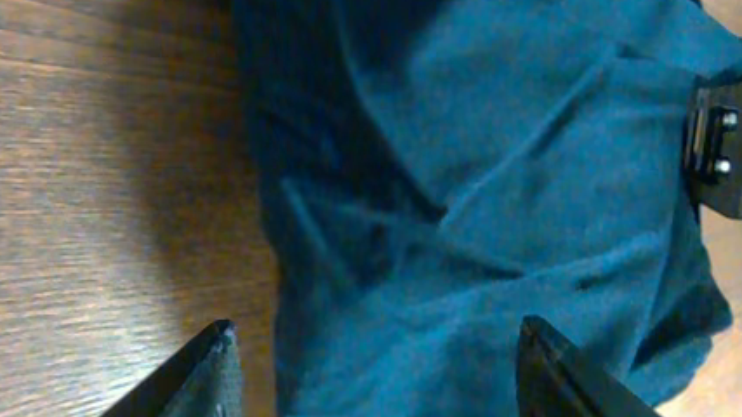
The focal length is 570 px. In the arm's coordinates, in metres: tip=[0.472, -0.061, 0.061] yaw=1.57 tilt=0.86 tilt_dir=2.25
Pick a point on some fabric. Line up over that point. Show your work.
Fabric: at (482, 42)
Where the gripper would land: (189, 281)
Gap right in the picture ≈ 0.044 m
Gap up in the picture ≈ 0.061 m
Picture right, in the arm's axes = (cos(yaw), sin(yaw)) = (cos(1.57), sin(1.57)) = (0.001, 1.000)
Picture up, in the arm's axes = (-sin(yaw), cos(yaw)) = (-1.000, 0.001)
Move = gap right × picture right + gap up × picture up = 0.044 × (0.001, 1.000) + 0.061 × (-1.000, 0.001) = (-0.061, 0.044) m
New position = tip + move = (0.472, -0.061) + (-0.061, 0.044) = (0.411, -0.017) m
Distance to move = √((-0.061)² + 0.044²) = 0.075 m
Lined up before the move (within 0.02 m)? 0.075 ≥ 0.02, so no
